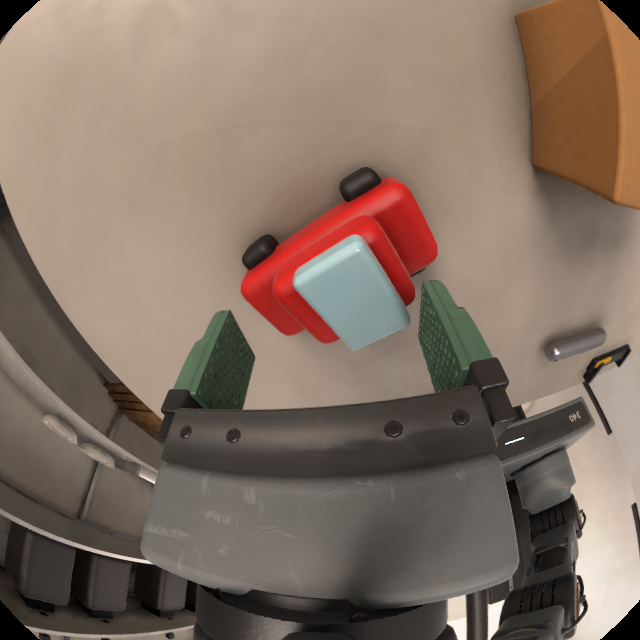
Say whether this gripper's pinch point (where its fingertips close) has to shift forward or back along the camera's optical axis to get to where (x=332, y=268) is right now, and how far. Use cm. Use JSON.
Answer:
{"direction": "back", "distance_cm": 3.3}

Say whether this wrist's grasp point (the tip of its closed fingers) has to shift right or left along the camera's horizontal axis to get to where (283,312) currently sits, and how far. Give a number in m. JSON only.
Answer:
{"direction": "left", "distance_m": 0.027}

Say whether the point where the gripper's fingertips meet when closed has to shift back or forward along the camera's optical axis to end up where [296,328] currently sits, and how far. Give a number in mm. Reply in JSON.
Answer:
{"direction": "forward", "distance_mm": 38}

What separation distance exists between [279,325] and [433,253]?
10.6 centimetres

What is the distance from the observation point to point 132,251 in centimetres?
16.9

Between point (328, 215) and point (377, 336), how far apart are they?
7.1cm

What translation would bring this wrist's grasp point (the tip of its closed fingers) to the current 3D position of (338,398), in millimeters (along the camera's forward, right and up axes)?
(159, 17, -90)

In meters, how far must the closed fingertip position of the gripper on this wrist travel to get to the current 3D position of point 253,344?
0.124

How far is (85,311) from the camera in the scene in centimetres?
21.3

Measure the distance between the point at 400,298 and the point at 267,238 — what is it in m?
0.090

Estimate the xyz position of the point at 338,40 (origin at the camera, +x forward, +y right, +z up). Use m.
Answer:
(0.080, 0.010, 0.154)

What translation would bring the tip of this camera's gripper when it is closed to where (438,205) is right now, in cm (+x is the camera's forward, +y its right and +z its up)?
(1.3, 7.4, 7.7)

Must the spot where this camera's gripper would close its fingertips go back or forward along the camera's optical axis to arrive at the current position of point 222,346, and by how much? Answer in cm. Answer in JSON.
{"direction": "back", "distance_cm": 1.7}

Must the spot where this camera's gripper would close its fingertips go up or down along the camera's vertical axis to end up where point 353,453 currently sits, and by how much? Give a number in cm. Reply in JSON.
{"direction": "down", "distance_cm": 3.0}

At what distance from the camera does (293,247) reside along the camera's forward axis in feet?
0.448

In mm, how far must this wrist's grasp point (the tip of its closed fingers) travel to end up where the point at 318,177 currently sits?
88

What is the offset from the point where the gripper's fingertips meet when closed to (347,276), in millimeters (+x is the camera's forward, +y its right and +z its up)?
(-31, 7, 19)

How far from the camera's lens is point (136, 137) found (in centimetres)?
11.0

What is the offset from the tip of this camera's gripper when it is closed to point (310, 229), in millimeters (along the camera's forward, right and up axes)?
(5, -10, 52)

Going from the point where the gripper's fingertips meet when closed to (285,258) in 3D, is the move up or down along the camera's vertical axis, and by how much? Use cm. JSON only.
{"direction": "up", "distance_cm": 3.6}
